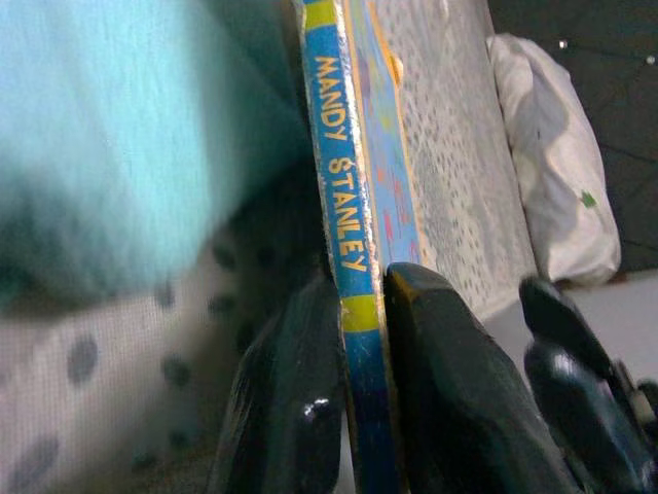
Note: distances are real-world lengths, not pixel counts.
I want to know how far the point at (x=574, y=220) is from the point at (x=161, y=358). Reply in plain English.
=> Best guess: 96.9 centimetres.
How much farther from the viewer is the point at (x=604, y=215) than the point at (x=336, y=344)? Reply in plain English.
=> It's 82.4 centimetres farther away.
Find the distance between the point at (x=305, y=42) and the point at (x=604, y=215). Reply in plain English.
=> Around 99.6 centimetres.
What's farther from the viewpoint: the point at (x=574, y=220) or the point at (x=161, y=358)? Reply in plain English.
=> The point at (x=574, y=220) is farther.
